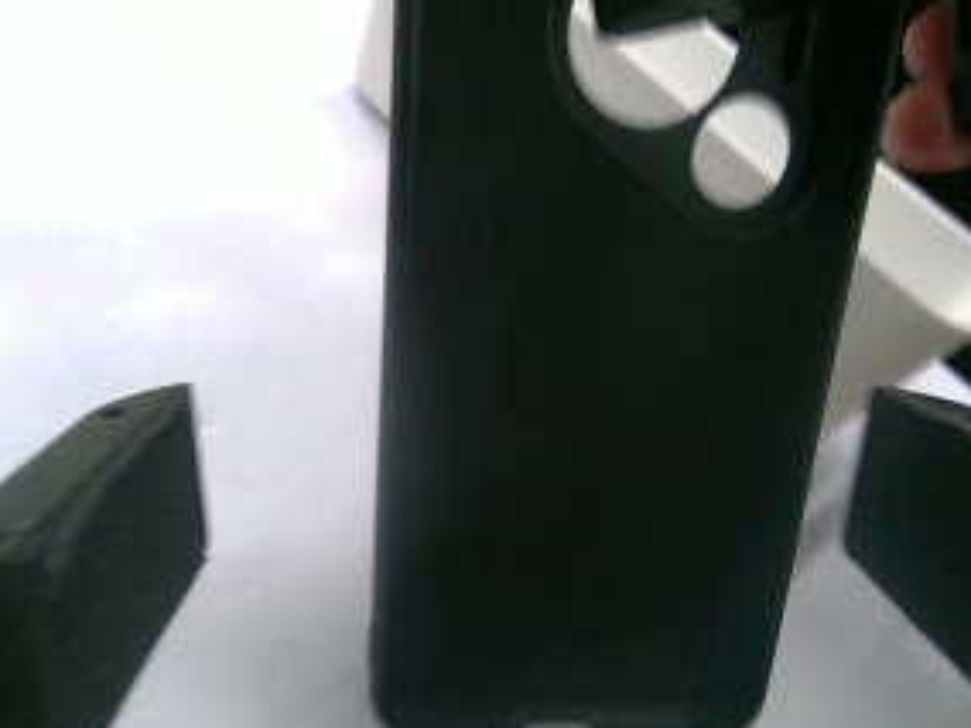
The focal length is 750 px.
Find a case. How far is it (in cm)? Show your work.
Pixel: (579, 394)
Edges: (384, 361), (828, 379)
Size in the image = sqrt((828 - 384)^2 + (379 - 361)^2) = 444 px
Physical size: about 7.8 cm
Distance = focal length * physical size / size in the image = 750 * 7.8 / 444 = 13.2 cm
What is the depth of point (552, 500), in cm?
13.2
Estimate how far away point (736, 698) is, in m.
0.147
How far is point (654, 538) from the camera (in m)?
0.136
